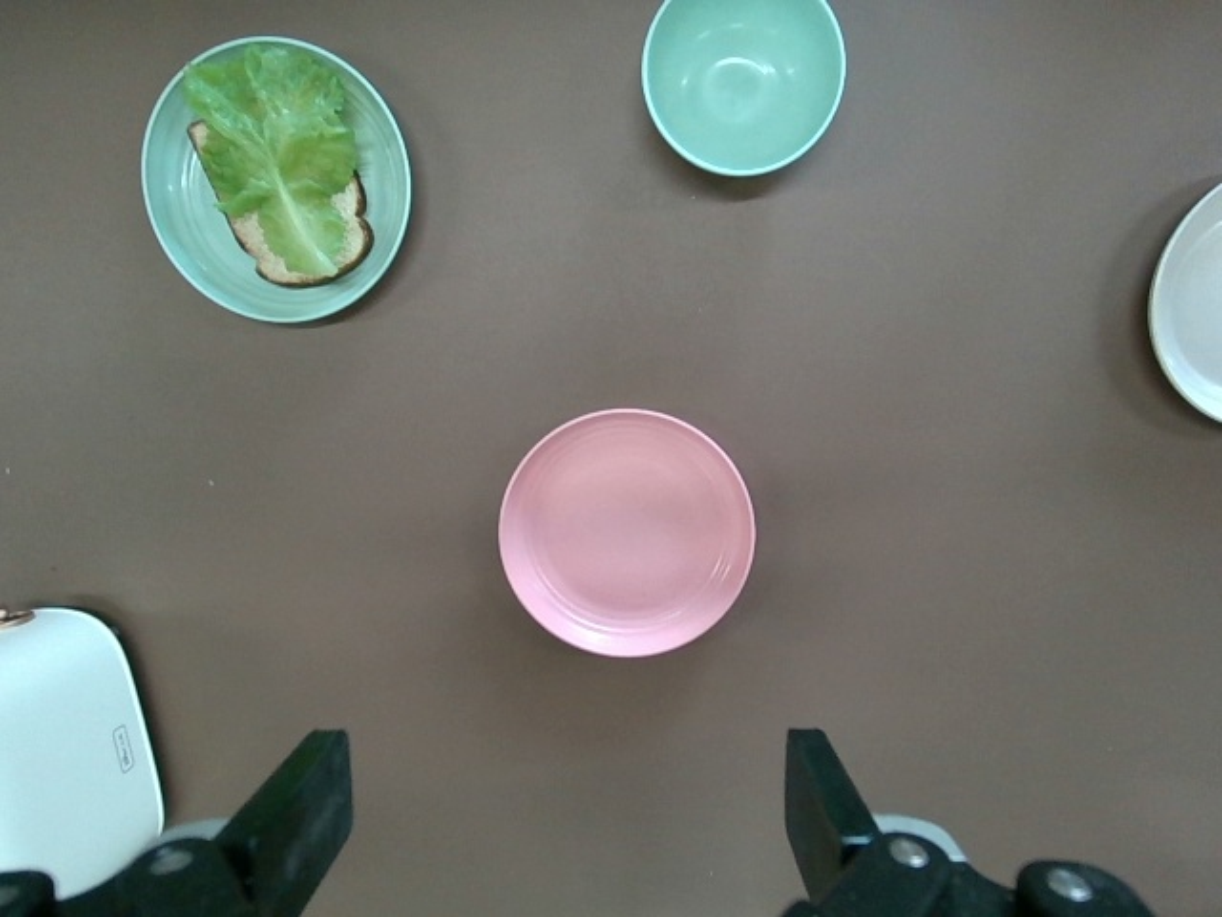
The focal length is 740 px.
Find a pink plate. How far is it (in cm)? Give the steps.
Location: (625, 511)
Endpoints: (499, 533), (753, 533)
Size in pixels = 753 - 499 = 254 px
Real size: about 19.8 cm
Depth = focal length * real size / size in pixels = 740 * 19.8 / 254 = 57.7 cm
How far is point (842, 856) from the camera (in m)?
0.113
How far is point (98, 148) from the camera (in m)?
0.561
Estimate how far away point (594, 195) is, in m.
0.554
